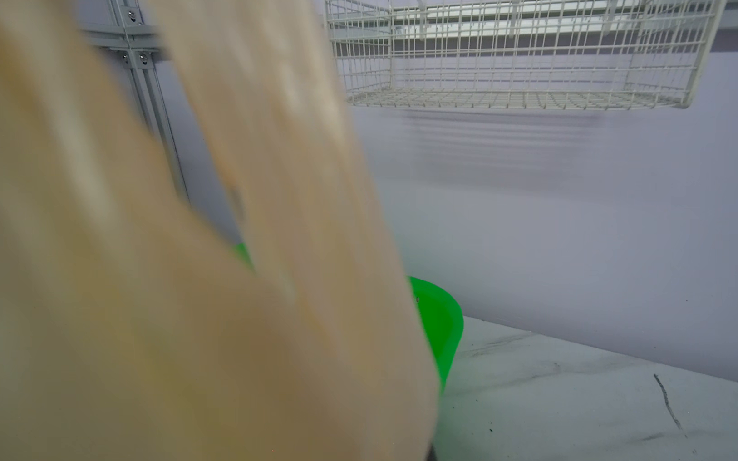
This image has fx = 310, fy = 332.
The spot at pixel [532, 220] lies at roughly 40.8 centimeters from the camera.
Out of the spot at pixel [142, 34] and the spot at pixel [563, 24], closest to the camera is the spot at pixel [563, 24].
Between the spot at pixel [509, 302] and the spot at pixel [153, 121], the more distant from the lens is the spot at pixel [153, 121].
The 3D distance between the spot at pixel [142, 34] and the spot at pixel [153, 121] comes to 14.1 centimeters.
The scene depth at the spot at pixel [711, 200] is 31.9 centimeters.
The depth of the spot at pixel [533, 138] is 37.3 centimeters.
